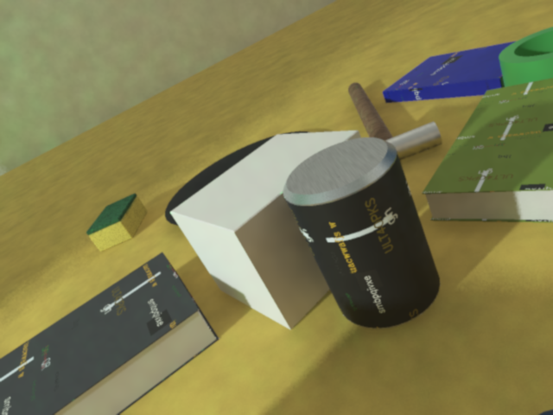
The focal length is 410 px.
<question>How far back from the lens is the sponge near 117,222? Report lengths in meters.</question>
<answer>0.617 metres</answer>
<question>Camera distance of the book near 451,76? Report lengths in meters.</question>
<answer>0.566 metres</answer>
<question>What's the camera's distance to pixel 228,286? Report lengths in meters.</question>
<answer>0.369 metres</answer>
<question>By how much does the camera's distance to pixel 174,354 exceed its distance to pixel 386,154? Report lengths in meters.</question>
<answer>0.090 metres</answer>
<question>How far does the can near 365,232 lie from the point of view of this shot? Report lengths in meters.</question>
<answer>0.234 metres</answer>
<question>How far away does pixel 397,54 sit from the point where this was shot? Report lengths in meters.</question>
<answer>0.881 metres</answer>
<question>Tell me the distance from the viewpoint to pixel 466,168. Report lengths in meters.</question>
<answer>0.342 metres</answer>
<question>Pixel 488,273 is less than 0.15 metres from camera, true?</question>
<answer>No</answer>
